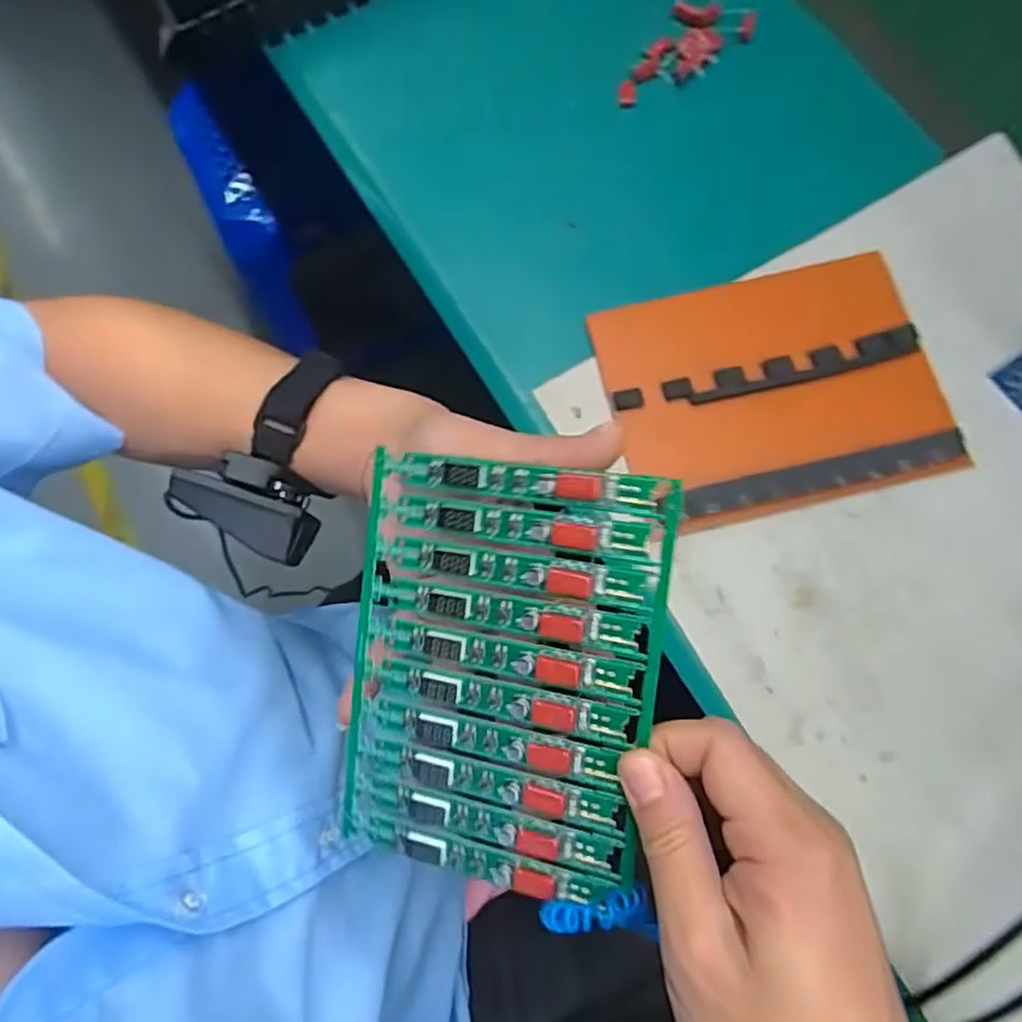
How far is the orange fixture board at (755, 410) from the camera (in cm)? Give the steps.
Edge pixels: (623, 431), (928, 358)
Real size ~ 16.6 cm
Size in pixels = sqrt((928 - 623)**2 + (431 - 358)**2) = 314 px
Focal length ~ 680 px
Depth = focal length * real size / size in pixels = 680 * 16.6 / 314 = 35.9 cm
